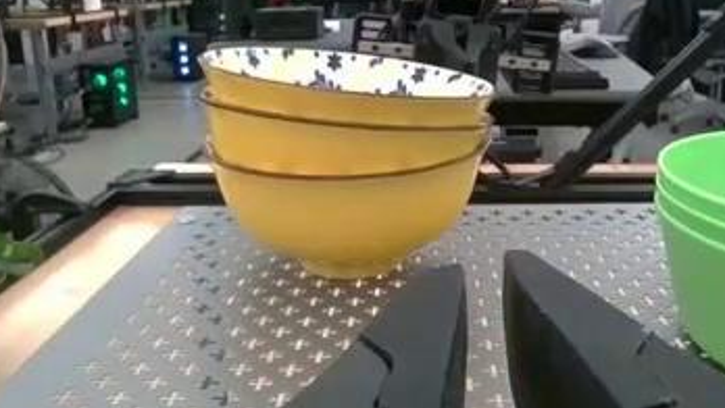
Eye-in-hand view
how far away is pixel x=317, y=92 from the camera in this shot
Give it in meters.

0.223 m from the camera.

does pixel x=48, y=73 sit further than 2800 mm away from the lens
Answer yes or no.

Yes.

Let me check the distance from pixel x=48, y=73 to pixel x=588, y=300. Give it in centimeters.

504.7 cm or so.

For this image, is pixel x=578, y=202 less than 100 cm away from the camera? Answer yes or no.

Yes.

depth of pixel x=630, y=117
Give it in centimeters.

Approximately 72.4 cm.

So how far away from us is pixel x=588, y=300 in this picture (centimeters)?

Roughly 8.4 cm from the viewpoint.

